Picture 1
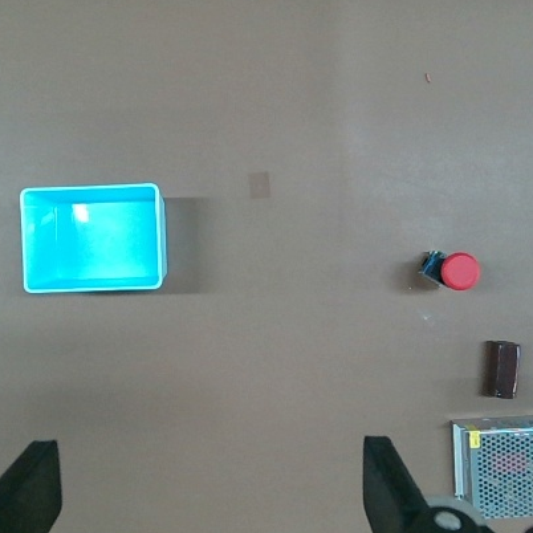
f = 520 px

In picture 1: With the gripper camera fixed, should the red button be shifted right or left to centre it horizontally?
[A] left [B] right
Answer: [A] left
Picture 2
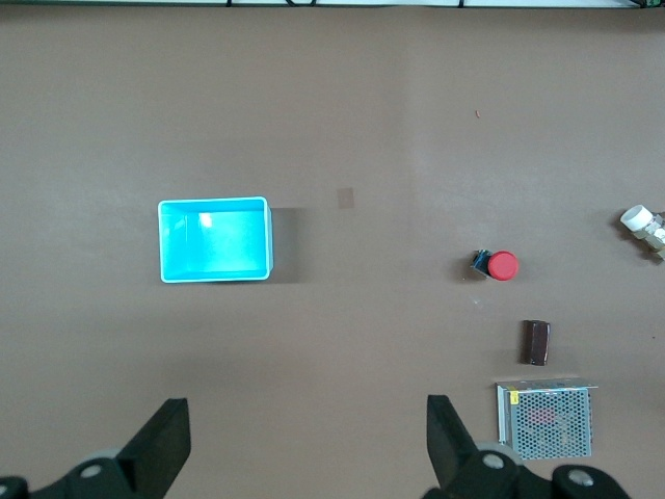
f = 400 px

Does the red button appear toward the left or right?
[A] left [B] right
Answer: [B] right
